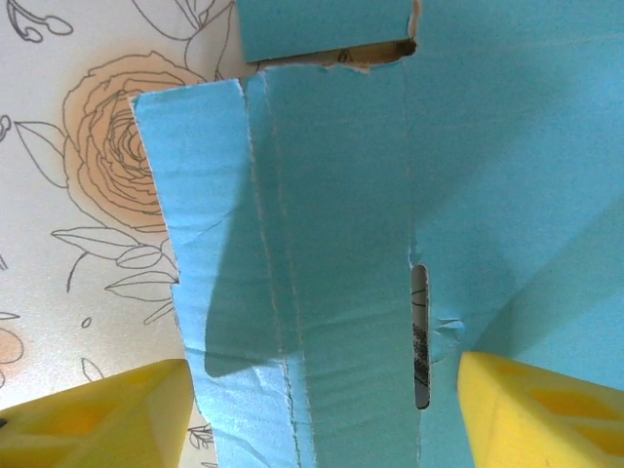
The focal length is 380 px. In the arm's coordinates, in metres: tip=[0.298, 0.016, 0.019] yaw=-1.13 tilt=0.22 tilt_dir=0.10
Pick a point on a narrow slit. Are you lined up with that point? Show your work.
Narrow slit: at (419, 336)
Spot straight below the gripper: (322, 373)
Error right in the picture ~ 0.025 m
Error up in the picture ~ 0.007 m
Picture right, in the arm's axes = (cos(yaw), sin(yaw)) = (cos(-1.13), sin(-1.13)) = (0.427, -0.904)
Picture up, in the arm's axes = (-sin(yaw), cos(yaw)) = (0.904, 0.427)
Move = error right * picture right + error up * picture up = 0.025 * (0.427, -0.904) + 0.007 * (0.904, 0.427) = (0.017, -0.020) m
Target = tip + move = (0.298, 0.016) + (0.017, -0.020) = (0.315, -0.004) m
Length of the move = sqrt(0.017**2 + (-0.020)**2) = 0.026 m
Lined up (within 0.02 m)? 0.026 >= 0.02, so no
